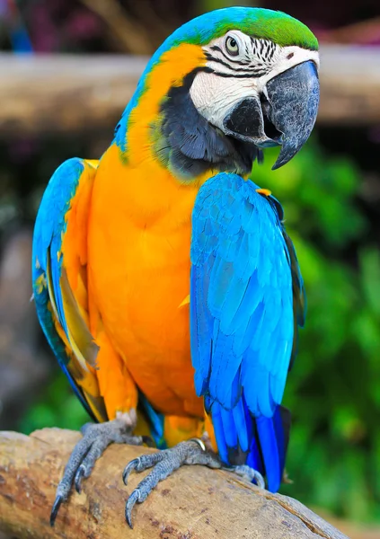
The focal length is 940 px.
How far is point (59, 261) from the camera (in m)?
0.738
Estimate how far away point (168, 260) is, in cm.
69.4
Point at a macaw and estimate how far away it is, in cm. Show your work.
Position in the image: (183, 255)
Endpoints: (129, 525), (230, 7)
Size in pixels = √((230 − 129)² + (525 − 7)²) = 528 px
True size ≈ 39.0 cm
Depth = focal length × true size / size in pixels = 940 × 39.0 / 528 = 69.4 cm
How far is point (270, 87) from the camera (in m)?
0.661
